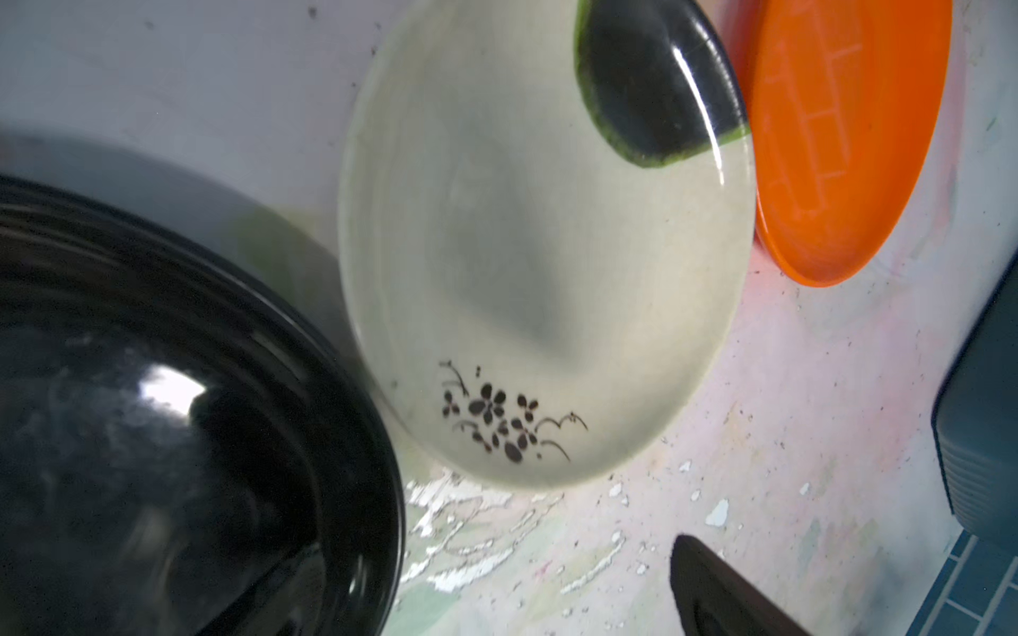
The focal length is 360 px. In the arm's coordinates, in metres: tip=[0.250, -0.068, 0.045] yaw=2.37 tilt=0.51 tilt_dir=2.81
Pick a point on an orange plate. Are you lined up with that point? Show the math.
Orange plate: at (850, 69)
Going straight down, the gripper lands at: (445, 479)
Error right in the image ≈ 0.197 m
Error up in the image ≈ 0.147 m
Image right, in the arm's axes = (cos(yaw), sin(yaw)) = (cos(2.37), sin(2.37)) = (-0.717, 0.697)
Image up, in the arm's axes = (-sin(yaw), cos(yaw)) = (-0.697, -0.717)
Move = error right · image right + error up · image up = 0.197 · (-0.717, 0.697) + 0.147 · (-0.697, -0.717) = (-0.244, 0.032) m
New position = tip + move = (0.250, -0.068) + (-0.244, 0.032) = (0.006, -0.036) m
Distance to move = √((-0.244)² + 0.032²) = 0.246 m
Lined up (within 0.02 m)? 0.246 ≥ 0.02, so no
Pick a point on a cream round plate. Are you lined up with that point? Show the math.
Cream round plate: at (549, 186)
Going straight down, the gripper lands at: (445, 479)
Error right in the image ≈ 0.039 m
Error up in the image ≈ 0.092 m
Image right, in the arm's axes = (cos(yaw), sin(yaw)) = (cos(2.37), sin(2.37)) = (-0.717, 0.697)
Image up, in the arm's axes = (-sin(yaw), cos(yaw)) = (-0.697, -0.717)
Move = error right · image right + error up · image up = 0.039 · (-0.717, 0.697) + 0.092 · (-0.697, -0.717) = (-0.092, -0.039) m
New position = tip + move = (0.250, -0.068) + (-0.092, -0.039) = (0.158, -0.107) m
Distance to move = √((-0.092)² + (-0.039)²) = 0.100 m
Lined up (within 0.02 m)? 0.100 ≥ 0.02, so no
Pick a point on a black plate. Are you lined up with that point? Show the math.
Black plate: at (196, 451)
Going straight down, the gripper lands at: (445, 479)
Error right in the image ≈ -0.065 m
Error up in the image ≈ 0.028 m
Image right, in the arm's axes = (cos(yaw), sin(yaw)) = (cos(2.37), sin(2.37)) = (-0.717, 0.697)
Image up, in the arm's axes = (-sin(yaw), cos(yaw)) = (-0.697, -0.717)
Move = error right · image right + error up · image up = -0.065 · (-0.717, 0.697) + 0.028 · (-0.697, -0.717) = (0.027, -0.065) m
New position = tip + move = (0.250, -0.068) + (0.027, -0.065) = (0.277, -0.133) m
Distance to move = √(0.027² + (-0.065)²) = 0.070 m
Lined up (within 0.02 m)? 0.070 ≥ 0.02, so no
